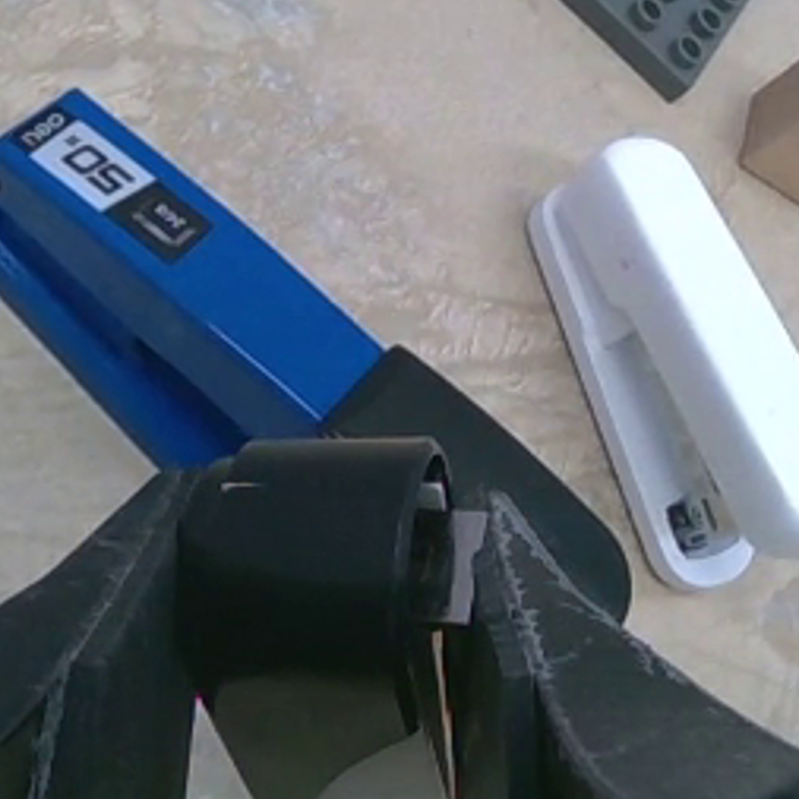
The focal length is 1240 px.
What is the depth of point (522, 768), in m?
0.09
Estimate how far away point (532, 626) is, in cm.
9.8
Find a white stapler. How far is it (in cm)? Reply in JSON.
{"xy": [734, 459], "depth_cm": 26.5}
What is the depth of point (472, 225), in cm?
31.1
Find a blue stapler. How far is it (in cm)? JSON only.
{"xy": [172, 311], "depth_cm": 22.1}
